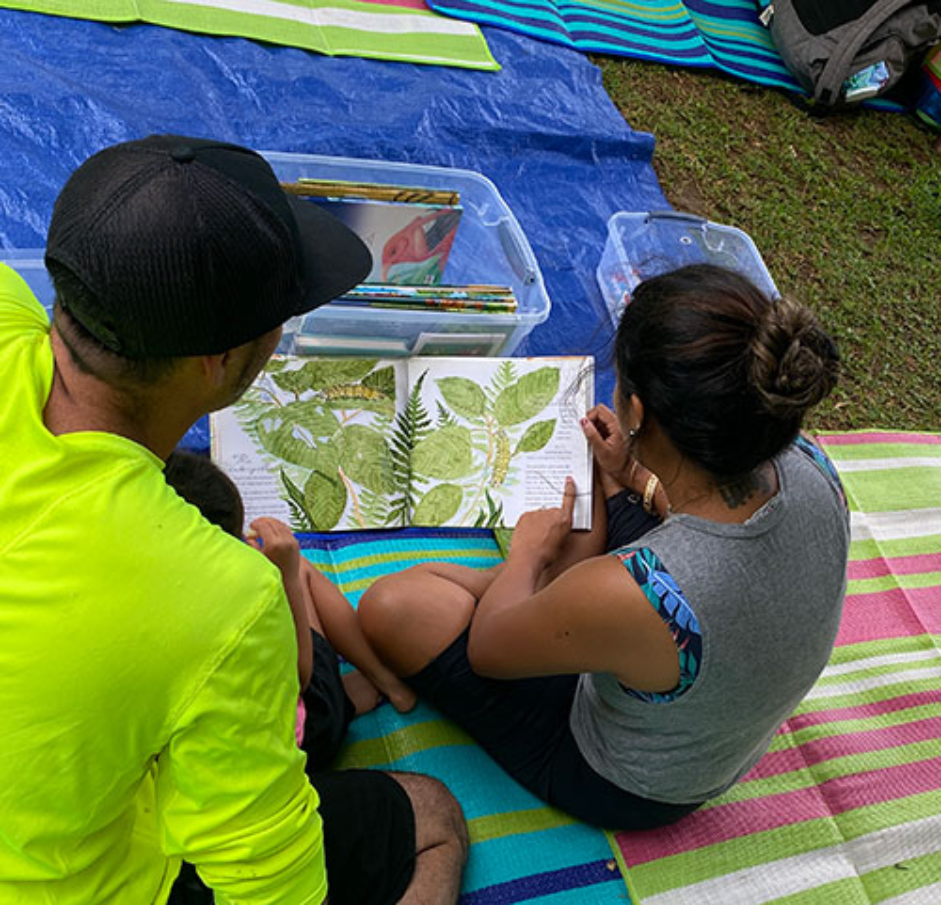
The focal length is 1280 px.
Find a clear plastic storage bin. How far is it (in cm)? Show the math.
Location: (670, 253)
Opposite edges: (603, 254), (757, 249)
Size in the image = sqrt((757 - 603)^2 + (254 - 249)^2) = 154 px
Physical size: about 30.0 cm
Depth = focal length * physical size / size in the image = 1280 * 30.0 / 154 = 249.4 cm
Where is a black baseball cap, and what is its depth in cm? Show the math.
Location: (192, 249)
Opposite edges: (49, 234), (369, 264)
Size in the image = sqrt((369 - 49)^2 + (264 - 234)^2) = 321 px
Physical size: about 27.8 cm
Depth = focal length * physical size / size in the image = 1280 * 27.8 / 321 = 110.9 cm
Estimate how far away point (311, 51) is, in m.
2.583
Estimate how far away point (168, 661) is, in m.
1.053
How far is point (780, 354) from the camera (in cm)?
127.8
